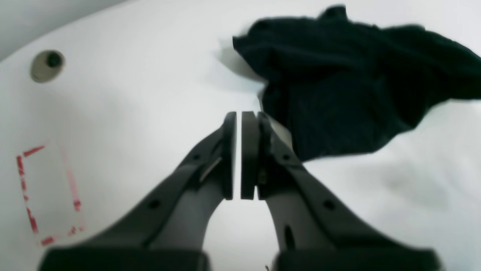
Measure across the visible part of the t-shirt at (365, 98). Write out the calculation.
Actual size ~ 21.6 cm
Opposite edges: (351, 21), (375, 150)
Size in the image = sqrt((375 - 351)**2 + (150 - 21)**2) = 131 px
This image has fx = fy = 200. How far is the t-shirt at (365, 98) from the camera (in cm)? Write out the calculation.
Distance = focal length * actual size / size in the image = 200 * 21.6 / 131 = 33.0 cm
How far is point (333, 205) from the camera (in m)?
0.063
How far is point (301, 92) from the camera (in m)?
0.320
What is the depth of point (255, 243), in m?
0.288
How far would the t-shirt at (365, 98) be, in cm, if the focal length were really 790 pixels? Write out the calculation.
Distance = focal length * actual size / size in the image = 790 * 21.6 / 131 = 130.3 cm
